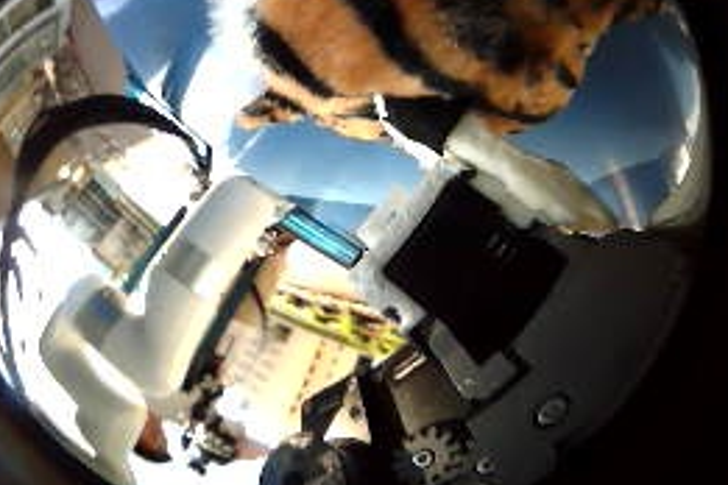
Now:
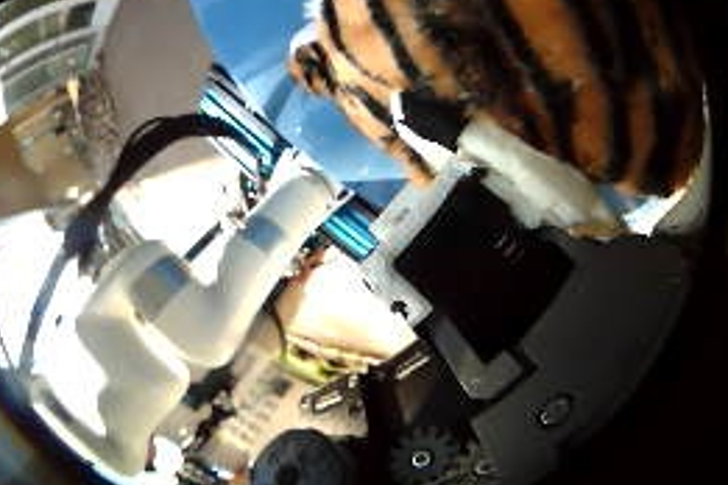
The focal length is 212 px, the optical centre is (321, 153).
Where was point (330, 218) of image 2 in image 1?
[286, 216]
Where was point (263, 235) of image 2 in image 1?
[190, 264]
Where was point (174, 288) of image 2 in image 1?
[108, 326]
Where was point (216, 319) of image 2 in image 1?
[153, 354]
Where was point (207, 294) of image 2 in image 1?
[140, 329]
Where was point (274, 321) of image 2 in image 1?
[254, 298]
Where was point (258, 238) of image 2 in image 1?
[179, 269]
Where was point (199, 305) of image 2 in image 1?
[134, 341]
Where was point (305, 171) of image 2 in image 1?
[242, 167]
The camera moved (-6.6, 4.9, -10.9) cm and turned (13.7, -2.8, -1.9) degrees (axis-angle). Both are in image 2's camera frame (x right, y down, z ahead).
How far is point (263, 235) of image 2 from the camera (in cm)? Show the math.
Same point in image 1: (190, 264)
Lens distortion: too large to triangulate
Estimated depth ~ 27.3 cm
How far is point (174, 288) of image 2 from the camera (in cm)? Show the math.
Same point in image 1: (108, 326)
Lens distortion: too large to triangulate
Estimated depth ~ 18.6 cm
